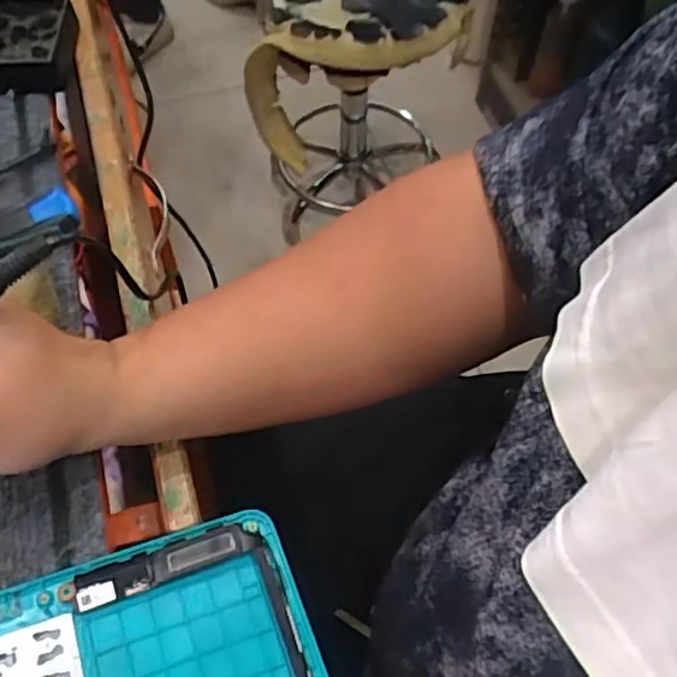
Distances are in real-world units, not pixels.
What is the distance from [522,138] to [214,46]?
1.478 meters

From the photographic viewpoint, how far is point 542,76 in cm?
145.4

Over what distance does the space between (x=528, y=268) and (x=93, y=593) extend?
0.836 ft

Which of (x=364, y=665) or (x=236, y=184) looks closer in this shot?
(x=364, y=665)

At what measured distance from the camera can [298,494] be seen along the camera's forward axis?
1.649ft

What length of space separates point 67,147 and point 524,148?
0.437 m

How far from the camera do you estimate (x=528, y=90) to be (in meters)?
1.462

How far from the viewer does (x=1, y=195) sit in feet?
1.420

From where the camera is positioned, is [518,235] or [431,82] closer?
[518,235]

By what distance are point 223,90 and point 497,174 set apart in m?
1.375

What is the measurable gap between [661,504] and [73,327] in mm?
302

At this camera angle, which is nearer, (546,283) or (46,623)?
(46,623)

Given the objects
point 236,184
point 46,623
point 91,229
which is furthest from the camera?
point 236,184

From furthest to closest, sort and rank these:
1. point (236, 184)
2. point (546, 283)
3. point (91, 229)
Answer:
point (236, 184)
point (91, 229)
point (546, 283)

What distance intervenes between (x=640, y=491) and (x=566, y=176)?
15.1 cm

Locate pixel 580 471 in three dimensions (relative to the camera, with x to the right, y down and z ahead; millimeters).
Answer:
(92, 52, 281)

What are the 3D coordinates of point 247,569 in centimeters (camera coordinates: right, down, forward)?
(-4.4, 10.7, 31.9)

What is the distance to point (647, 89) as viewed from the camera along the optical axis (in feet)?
0.960

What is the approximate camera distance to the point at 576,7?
4.409 feet

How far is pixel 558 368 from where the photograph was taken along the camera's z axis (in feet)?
0.905

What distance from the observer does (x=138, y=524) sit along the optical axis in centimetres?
35.0

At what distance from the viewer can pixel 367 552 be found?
512 millimetres

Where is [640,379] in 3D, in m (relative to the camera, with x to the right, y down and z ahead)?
(0.103, 0.015, 0.254)
